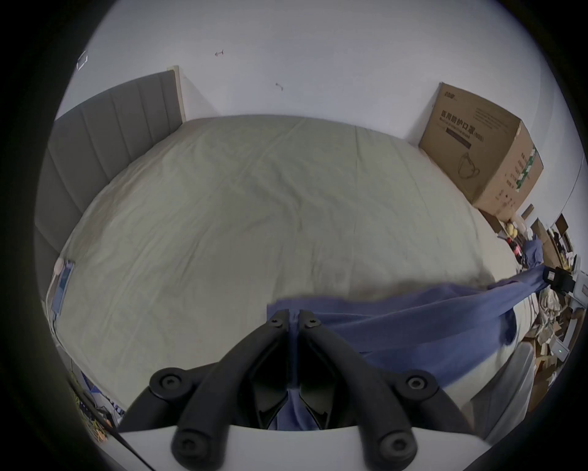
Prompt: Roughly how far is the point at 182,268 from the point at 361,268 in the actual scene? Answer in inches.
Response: Around 11.4 inches.

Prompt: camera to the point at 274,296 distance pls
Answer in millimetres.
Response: Around 229 millimetres.

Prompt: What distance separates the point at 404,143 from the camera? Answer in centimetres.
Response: Around 78.3 centimetres.

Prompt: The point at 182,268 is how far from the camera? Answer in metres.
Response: Around 0.237 metres.

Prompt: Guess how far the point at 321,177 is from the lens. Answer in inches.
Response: Around 16.4 inches.

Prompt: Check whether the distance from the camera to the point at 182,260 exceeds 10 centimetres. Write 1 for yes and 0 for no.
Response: 1

